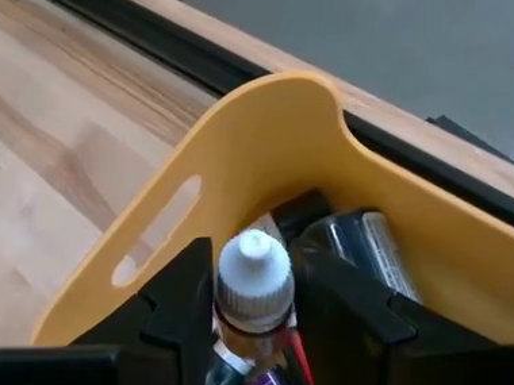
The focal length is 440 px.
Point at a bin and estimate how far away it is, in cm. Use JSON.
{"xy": [271, 146], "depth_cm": 16.3}
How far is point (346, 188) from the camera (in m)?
0.17
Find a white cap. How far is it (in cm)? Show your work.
Position in the image: (256, 278)
Endpoints: (254, 230), (254, 332)
Apparent size = 332 - 230 = 102 px
Actual size: about 2.2 cm
Depth = focal length * actual size / apparent size = 440 * 2.2 / 102 = 9.5 cm
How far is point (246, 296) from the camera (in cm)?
8.7
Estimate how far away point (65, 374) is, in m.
0.04
